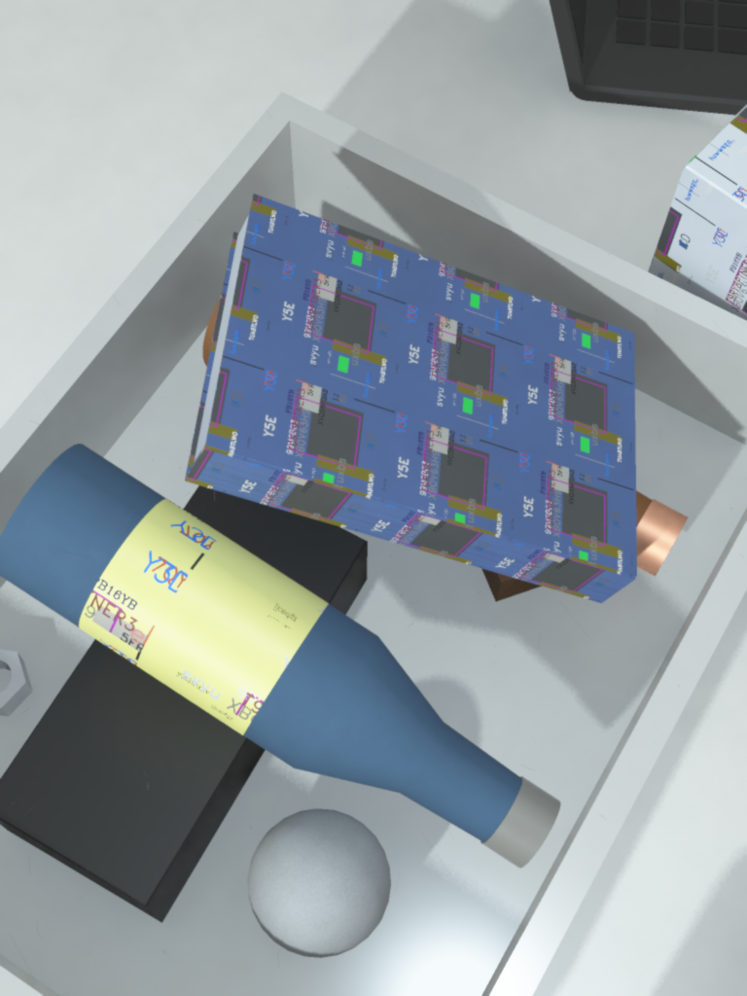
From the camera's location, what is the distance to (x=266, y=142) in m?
0.626

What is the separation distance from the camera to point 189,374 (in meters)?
0.655

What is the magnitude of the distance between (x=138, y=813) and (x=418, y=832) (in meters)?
0.121

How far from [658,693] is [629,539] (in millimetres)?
65

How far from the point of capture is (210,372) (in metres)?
0.527

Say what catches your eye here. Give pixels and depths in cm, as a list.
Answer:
- ball [319, 882]: 49.8 cm
- book [420, 406]: 52.8 cm

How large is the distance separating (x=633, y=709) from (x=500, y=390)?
15.6 cm

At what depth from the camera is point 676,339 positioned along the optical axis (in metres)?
0.604

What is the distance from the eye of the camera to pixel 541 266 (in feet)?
2.022

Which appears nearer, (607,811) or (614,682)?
(607,811)

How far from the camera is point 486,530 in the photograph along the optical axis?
513 millimetres

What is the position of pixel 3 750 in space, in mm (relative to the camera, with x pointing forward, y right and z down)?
(575, -161, 110)

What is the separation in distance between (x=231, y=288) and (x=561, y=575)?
0.178 metres

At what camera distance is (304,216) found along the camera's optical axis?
549mm

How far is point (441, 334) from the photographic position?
550mm

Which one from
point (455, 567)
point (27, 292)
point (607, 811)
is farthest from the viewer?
point (27, 292)

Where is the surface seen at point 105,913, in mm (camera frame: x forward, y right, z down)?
(546, -111, 172)
